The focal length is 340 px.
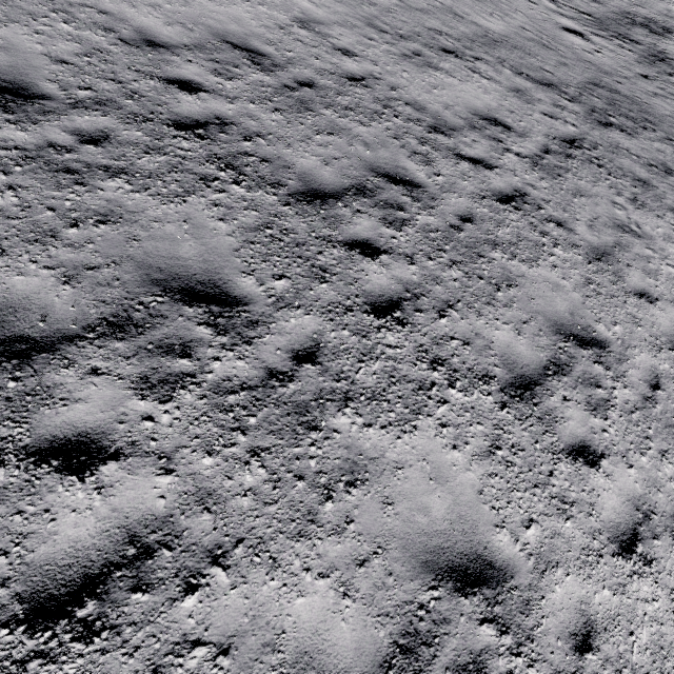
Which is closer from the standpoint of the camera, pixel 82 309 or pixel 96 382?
pixel 96 382

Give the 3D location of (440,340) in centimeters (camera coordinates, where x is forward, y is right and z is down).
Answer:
(459, 141, 5)

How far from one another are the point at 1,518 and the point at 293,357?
2701 millimetres

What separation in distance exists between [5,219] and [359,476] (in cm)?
471

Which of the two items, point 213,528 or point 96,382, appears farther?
point 96,382

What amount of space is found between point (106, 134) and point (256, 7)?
546 cm

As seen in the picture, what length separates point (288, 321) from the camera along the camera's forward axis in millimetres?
4066

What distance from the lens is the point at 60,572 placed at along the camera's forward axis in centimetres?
254

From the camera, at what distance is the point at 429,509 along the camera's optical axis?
3543 mm

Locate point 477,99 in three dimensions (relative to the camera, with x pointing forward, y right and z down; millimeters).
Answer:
(8406, 3507, -5924)

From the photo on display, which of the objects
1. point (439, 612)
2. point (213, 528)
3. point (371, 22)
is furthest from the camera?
point (371, 22)

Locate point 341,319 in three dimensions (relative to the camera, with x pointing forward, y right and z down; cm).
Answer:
(430, 6, -22)

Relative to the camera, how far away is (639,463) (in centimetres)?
472

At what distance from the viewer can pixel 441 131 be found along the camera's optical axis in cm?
723

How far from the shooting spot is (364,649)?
287 centimetres

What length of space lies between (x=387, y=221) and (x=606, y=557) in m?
5.22

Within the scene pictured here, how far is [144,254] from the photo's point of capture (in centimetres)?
395

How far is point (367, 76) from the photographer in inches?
293

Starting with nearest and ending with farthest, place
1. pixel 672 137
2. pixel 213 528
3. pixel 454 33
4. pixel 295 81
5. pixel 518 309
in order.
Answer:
pixel 213 528 < pixel 518 309 < pixel 295 81 < pixel 454 33 < pixel 672 137

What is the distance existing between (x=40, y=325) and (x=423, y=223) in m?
5.26

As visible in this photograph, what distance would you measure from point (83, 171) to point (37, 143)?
0.67m

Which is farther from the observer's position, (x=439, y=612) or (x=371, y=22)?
(x=371, y=22)

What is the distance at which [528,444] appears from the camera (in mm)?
4277
